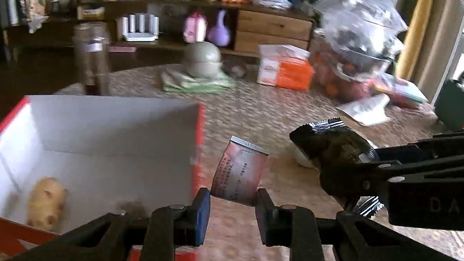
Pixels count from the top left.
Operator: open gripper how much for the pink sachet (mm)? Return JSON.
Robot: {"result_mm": 27}
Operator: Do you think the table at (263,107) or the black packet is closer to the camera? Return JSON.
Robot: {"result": "black packet"}
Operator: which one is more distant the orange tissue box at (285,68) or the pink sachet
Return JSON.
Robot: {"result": "orange tissue box"}
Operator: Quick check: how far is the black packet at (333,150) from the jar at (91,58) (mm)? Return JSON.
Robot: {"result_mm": 421}
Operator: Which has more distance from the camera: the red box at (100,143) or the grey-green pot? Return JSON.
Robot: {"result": "grey-green pot"}
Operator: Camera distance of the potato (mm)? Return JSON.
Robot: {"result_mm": 258}
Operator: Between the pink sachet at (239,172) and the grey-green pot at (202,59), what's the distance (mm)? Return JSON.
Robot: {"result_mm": 491}
